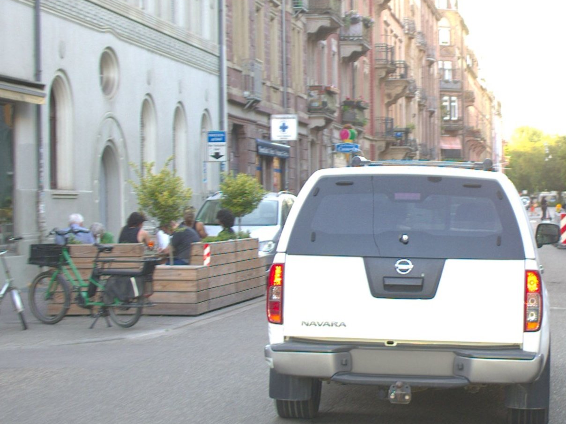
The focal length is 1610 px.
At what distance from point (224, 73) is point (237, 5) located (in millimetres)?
2263

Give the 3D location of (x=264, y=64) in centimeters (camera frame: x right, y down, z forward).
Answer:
(-50, -410, 4505)

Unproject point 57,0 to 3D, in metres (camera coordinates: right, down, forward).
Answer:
(-3.83, -3.58, 27.48)

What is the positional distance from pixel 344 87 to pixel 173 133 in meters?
22.5

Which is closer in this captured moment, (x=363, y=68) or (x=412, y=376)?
(x=412, y=376)

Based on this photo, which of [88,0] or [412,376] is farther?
[88,0]

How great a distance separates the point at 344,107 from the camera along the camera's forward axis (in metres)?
58.2

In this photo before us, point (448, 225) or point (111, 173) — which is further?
point (111, 173)

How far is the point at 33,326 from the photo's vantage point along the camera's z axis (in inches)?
729

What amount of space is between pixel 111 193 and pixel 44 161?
4.02 meters

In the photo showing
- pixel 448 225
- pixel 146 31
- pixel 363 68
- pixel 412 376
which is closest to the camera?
pixel 412 376

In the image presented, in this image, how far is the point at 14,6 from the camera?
83.3ft

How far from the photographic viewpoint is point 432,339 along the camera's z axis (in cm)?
968

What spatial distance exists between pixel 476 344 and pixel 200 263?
1114 cm

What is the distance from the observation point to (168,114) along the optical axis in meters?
35.4

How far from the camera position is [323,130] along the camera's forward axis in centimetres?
5769

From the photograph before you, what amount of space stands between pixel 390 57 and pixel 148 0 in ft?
152

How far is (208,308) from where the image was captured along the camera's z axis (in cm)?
2038

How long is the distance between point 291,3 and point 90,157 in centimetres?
2266

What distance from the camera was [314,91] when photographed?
54235 mm

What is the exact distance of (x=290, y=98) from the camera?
50899mm

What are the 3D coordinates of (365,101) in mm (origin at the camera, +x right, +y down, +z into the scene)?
(3386, -4534, 66176)

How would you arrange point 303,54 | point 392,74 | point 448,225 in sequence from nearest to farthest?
point 448,225
point 303,54
point 392,74
